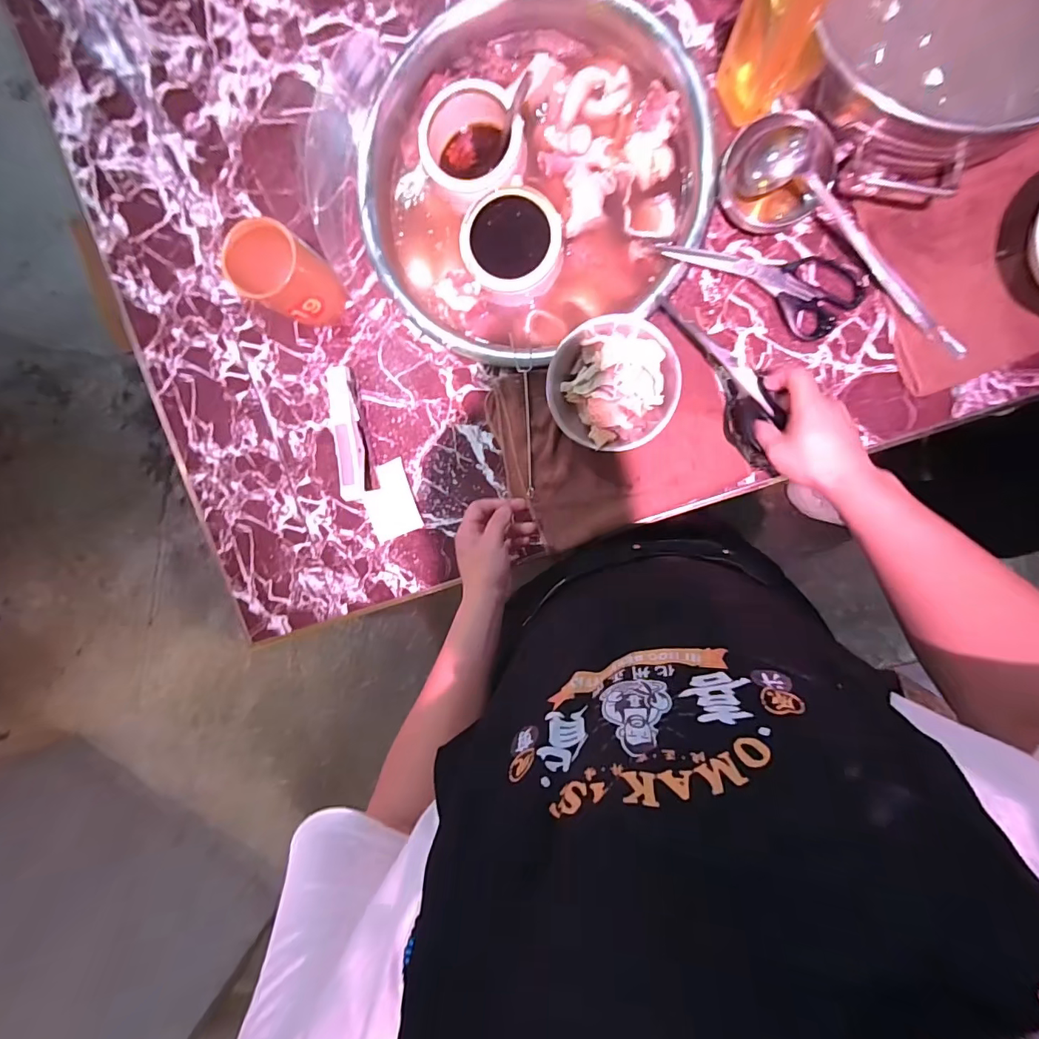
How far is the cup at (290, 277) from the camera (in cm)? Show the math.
Endpoints: (230, 228), (340, 321)
True span ≈ 17.3 cm
Apparent span = √((340 - 230)² + (321 - 228)²) = 144 px
Focal length ≈ 470 px
Depth = focal length × true span / apparent span = 470 × 17.3 / 144 = 56.5 cm
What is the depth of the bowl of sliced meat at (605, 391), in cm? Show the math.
Endpoints: (616, 314), (616, 452)
True span ≈ 16.7 cm
Apparent span = 452 - 314 = 138 px
Depth = focal length × true span / apparent span = 470 × 16.7 / 138 = 56.9 cm
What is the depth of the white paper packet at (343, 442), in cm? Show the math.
Endpoints: (335, 366), (357, 501)
True span ≈ 18.0 cm
Apparent span = √((357 - 335)² + (501 - 366)²) = 137 px
Depth = focal length × true span / apparent span = 470 × 18.0 / 137 = 61.8 cm
